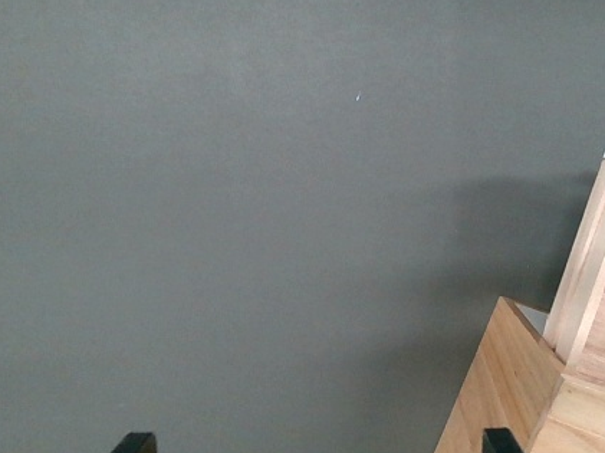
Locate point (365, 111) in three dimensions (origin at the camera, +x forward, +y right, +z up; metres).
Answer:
(0.563, 0.065, 0.115)

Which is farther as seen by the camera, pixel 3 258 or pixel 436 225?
pixel 3 258

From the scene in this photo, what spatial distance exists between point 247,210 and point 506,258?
27.7cm

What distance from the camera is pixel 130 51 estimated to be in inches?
23.08

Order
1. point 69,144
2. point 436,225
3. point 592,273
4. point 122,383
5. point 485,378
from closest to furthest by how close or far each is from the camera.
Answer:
point 592,273
point 485,378
point 436,225
point 69,144
point 122,383

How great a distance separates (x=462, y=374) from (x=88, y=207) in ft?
1.455

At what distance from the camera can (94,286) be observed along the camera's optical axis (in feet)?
2.083

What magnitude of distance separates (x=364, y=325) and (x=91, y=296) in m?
0.304

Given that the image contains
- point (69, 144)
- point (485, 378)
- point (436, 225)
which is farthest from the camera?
point (69, 144)

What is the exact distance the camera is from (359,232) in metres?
0.584

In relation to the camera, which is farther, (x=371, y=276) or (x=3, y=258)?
(x=3, y=258)

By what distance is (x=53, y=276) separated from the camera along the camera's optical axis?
0.639 m

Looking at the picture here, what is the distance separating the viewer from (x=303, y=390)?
623 mm

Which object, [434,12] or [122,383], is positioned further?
[122,383]

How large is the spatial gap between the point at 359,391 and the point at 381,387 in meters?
0.025

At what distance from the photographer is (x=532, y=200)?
1.819ft

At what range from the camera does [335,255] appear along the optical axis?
59.2cm

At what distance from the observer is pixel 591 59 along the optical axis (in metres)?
0.525

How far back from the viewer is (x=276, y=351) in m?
0.619

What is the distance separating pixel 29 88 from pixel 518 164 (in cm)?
50.6

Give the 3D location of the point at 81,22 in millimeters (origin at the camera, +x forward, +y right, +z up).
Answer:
(588, -218, 202)

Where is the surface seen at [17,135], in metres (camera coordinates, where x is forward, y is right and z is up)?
(0.617, -0.295, 0.093)

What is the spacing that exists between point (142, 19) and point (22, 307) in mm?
342
